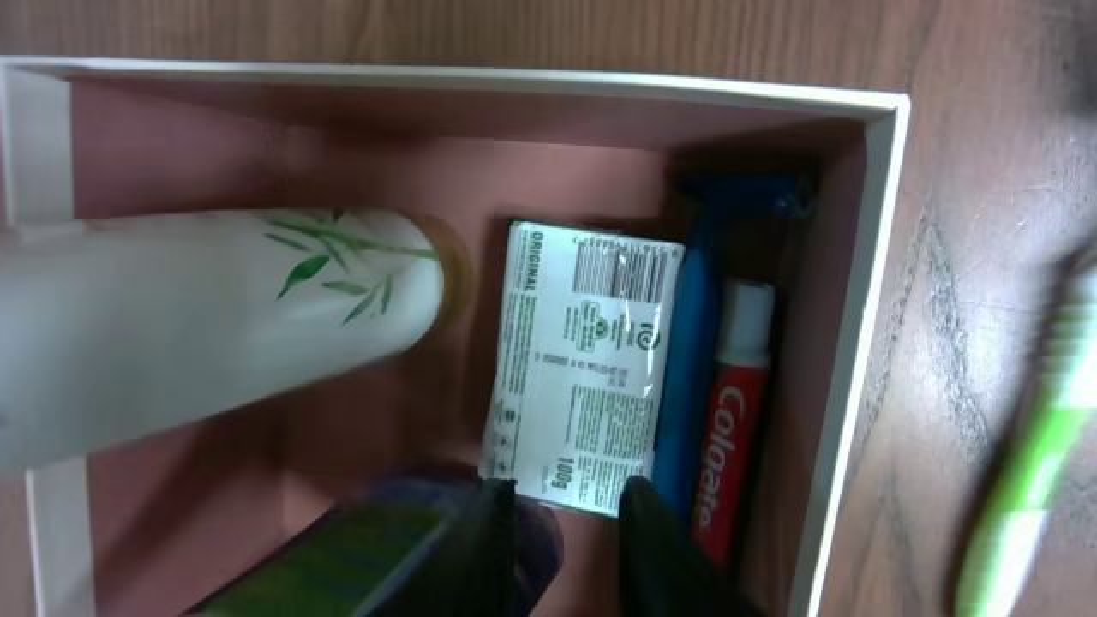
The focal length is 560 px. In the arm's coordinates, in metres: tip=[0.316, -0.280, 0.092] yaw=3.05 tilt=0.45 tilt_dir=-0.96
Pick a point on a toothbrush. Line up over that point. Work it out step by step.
Toothbrush: pixel (1003, 545)
Where the gripper would land: (625, 394)
Error right in the image ≈ 0.112 m
Error up in the image ≈ -0.045 m
Image right, in the arm's axes = (cos(yaw), sin(yaw)) = (cos(3.05), sin(3.05)) = (-0.996, 0.091)
Image up, in the arm's axes = (-sin(yaw), cos(yaw)) = (-0.091, -0.996)
Move = error right * image right + error up * image up = 0.112 * (-0.996, 0.091) + (-0.045) * (-0.091, -0.996) = (-0.107, 0.055) m
Target = tip + move = (0.316, -0.280) + (-0.107, 0.055) = (0.209, -0.225) m
Distance to move = sqrt((-0.107)^2 + 0.055^2) = 0.120 m
Lined up before the move (within 0.02 m)? 0.120 >= 0.02, so no
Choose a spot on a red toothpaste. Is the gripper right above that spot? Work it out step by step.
Red toothpaste: pixel (748, 297)
Where the gripper would land: (625, 394)
Error right in the image ≈ 0.033 m
Error up in the image ≈ 0.029 m
Image right, in the arm's axes = (cos(yaw), sin(yaw)) = (cos(3.05), sin(3.05)) = (-0.996, 0.091)
Image up, in the arm's axes = (-sin(yaw), cos(yaw)) = (-0.091, -0.996)
Move = error right * image right + error up * image up = 0.033 * (-0.996, 0.091) + 0.029 * (-0.091, -0.996) = (-0.036, -0.026) m
Target = tip + move = (0.316, -0.280) + (-0.036, -0.026) = (0.280, -0.306) m
Distance to move = sqrt((-0.036)^2 + (-0.026)^2) = 0.044 m
Lined up (within 0.02 m)? 0.044 >= 0.02, so no
